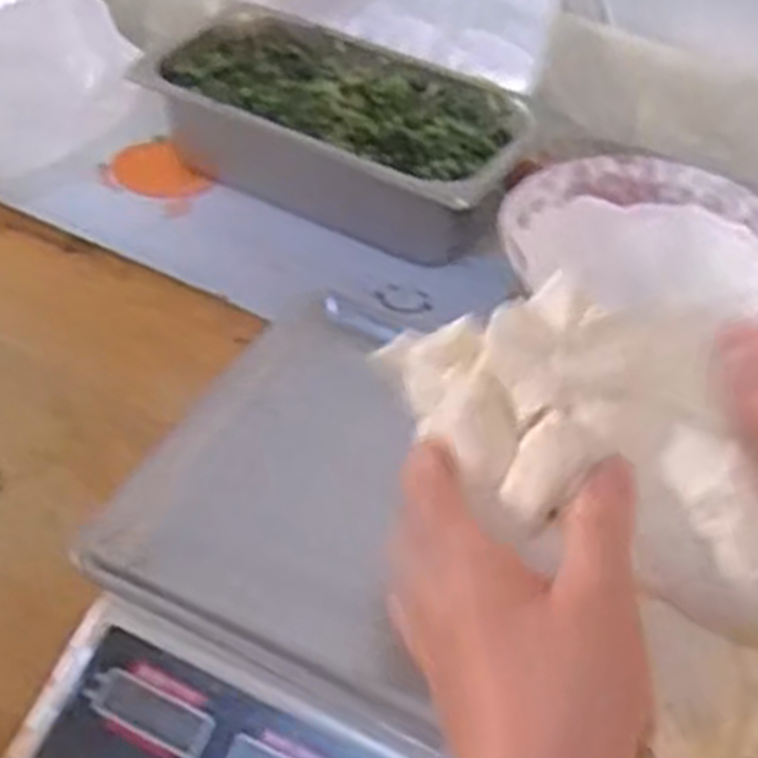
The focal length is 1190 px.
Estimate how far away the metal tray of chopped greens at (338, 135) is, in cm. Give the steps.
Edge pixels: (144, 68), (502, 194)
Actual size ≈ 30.8 cm
Size in pixels = √((502 - 144)² + (194 - 68)²) = 380 px
Distance = focal length · actual size / size in pixels = 1190 · 30.8 / 380 = 96.5 cm
